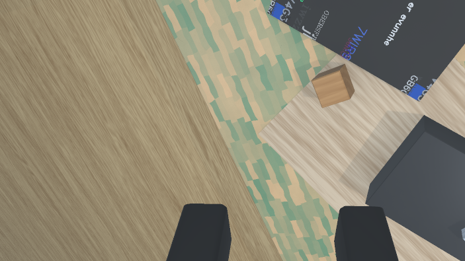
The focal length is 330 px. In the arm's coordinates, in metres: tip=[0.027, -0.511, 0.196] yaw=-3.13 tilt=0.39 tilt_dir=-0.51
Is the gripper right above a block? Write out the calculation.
Block: at (333, 86)
Spot straight below the gripper: (379, 48)
Error right in the image ≈ -0.040 m
Error up in the image ≈ -0.039 m
Image right, in the arm's axes = (cos(yaw), sin(yaw)) = (cos(-3.13), sin(-3.13)) = (-1.000, -0.012)
Image up, in the arm's axes = (-sin(yaw), cos(yaw)) = (0.012, -1.000)
Move = error right × image right + error up × image up = -0.040 × (-1.000, -0.012) + (-0.039) × (0.012, -1.000) = (0.040, 0.039) m
New position = tip + move = (0.027, -0.511) + (0.040, 0.039) = (0.067, -0.472) m
Distance to move = √(0.040² + 0.039²) = 0.056 m
Lined up (within 0.02 m)? 0.056 ≥ 0.02, so no
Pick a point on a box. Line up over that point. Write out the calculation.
Box: at (456, 192)
Spot straight below the gripper: (379, 48)
Error right in the image ≈ 0.098 m
Error up in the image ≈ -0.132 m
Image right, in the arm's axes = (cos(yaw), sin(yaw)) = (cos(-3.13), sin(-3.13)) = (-1.000, -0.012)
Image up, in the arm's axes = (-sin(yaw), cos(yaw)) = (0.012, -1.000)
Move = error right × image right + error up × image up = 0.098 × (-1.000, -0.012) + (-0.132) × (0.012, -1.000) = (-0.100, 0.131) m
New position = tip + move = (0.027, -0.511) + (-0.100, 0.131) = (-0.073, -0.380) m
Distance to move = √((-0.100)² + 0.131²) = 0.165 m
Lined up already (within 0.02 m)? 0.165 ≥ 0.02, so no
